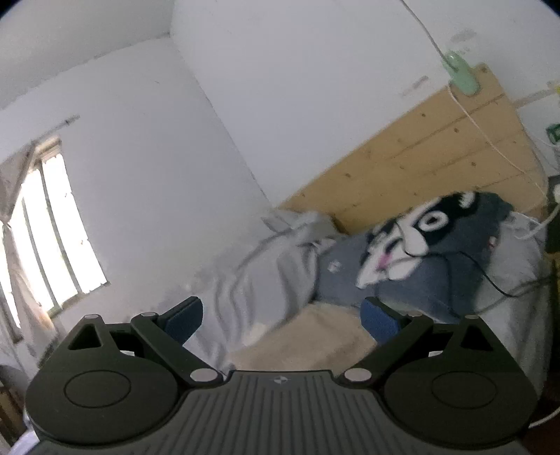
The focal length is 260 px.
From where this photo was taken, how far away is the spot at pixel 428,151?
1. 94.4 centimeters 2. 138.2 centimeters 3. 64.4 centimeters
3.
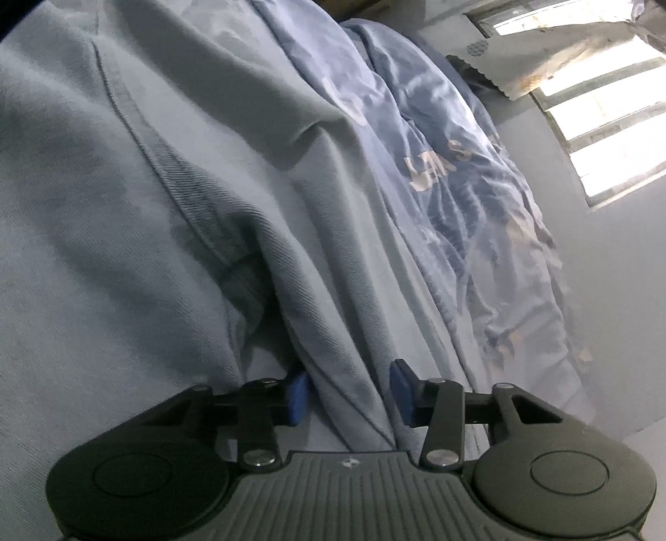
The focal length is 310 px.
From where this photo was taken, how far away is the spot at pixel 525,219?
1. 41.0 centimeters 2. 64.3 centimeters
2.
